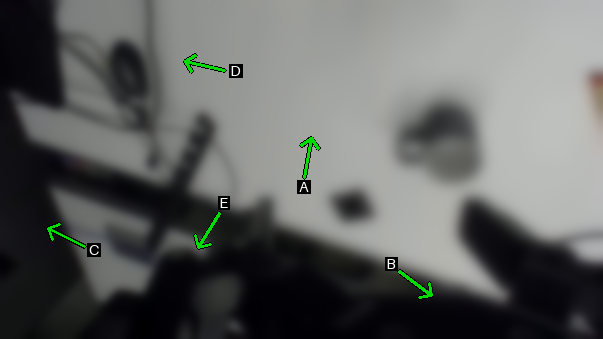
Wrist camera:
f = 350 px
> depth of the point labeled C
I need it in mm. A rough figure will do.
1211 mm
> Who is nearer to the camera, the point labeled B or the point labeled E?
the point labeled B
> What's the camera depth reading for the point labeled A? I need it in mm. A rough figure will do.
684 mm
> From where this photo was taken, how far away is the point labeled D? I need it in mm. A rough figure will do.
672 mm
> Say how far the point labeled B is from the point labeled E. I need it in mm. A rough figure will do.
1009 mm
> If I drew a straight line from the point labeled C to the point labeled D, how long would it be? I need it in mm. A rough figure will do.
947 mm
